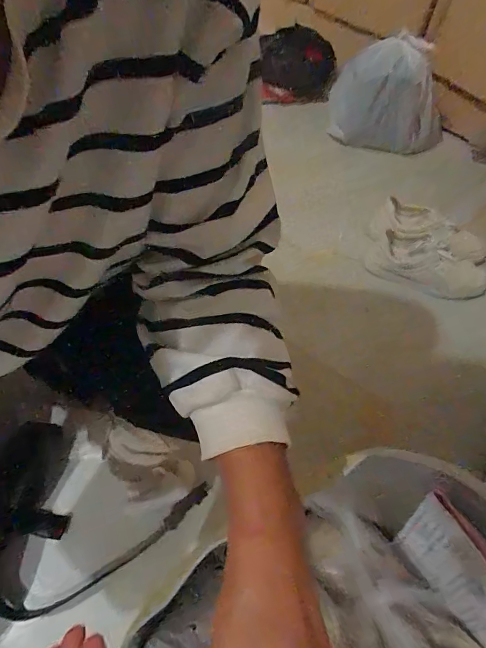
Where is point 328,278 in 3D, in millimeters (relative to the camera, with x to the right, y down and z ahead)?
(194, -104, 913)

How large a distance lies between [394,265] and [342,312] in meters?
0.145

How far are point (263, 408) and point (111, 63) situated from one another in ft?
0.743

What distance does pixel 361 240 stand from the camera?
0.889 meters

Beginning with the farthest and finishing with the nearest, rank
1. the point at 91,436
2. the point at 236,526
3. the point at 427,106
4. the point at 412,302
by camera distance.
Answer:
1. the point at 427,106
2. the point at 412,302
3. the point at 91,436
4. the point at 236,526

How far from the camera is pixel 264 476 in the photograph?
27.0 cm

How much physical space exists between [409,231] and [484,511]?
1.937 feet

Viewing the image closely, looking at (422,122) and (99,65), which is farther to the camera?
(422,122)

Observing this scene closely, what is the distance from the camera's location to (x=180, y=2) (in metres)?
0.202

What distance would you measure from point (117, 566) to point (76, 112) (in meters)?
0.583

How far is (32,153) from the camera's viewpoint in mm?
210

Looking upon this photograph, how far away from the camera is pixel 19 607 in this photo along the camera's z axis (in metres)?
0.523

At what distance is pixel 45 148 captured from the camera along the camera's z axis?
0.212 m

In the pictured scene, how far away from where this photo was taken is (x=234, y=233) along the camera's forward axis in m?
0.446

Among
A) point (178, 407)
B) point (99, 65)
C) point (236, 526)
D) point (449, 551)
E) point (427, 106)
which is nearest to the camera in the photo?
point (99, 65)

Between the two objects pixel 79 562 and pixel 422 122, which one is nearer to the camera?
pixel 79 562

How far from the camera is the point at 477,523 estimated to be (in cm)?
41.1

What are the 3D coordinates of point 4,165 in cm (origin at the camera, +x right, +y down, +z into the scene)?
(-12.2, -8.1, 20.6)

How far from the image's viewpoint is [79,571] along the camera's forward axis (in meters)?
0.562

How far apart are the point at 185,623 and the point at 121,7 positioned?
45.3 centimetres

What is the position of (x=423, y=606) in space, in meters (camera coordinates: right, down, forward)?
(0.207, 0.323, 0.461)

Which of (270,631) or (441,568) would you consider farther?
(441,568)

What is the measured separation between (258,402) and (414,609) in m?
0.360
